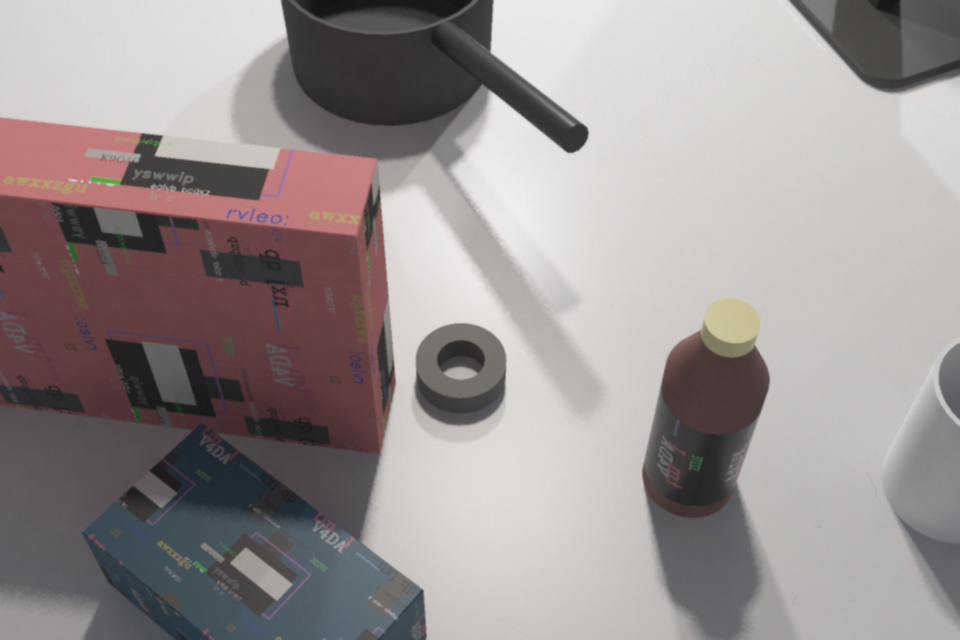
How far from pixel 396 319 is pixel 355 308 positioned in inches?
7.50

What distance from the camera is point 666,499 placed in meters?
0.779

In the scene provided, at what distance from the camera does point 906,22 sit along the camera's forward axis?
1055 millimetres

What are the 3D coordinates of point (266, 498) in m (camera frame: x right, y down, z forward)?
(-0.122, 0.102, 0.716)

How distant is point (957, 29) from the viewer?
1.050 m

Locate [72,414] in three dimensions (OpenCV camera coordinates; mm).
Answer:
(-270, 62, 828)

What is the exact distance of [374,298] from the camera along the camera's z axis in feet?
2.345

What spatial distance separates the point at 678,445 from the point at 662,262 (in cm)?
21.5

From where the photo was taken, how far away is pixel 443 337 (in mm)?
844

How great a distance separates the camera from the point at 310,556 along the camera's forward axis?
694 millimetres

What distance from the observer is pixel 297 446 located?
814mm

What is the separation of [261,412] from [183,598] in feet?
0.480

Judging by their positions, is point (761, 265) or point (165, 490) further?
point (761, 265)

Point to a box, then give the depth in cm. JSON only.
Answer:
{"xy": [245, 556], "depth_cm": 69.4}

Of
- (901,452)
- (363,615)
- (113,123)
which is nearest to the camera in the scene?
(363,615)

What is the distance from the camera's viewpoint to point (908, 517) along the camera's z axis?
0.779m

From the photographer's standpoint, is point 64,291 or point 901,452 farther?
point 901,452

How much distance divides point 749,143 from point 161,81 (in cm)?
47.6
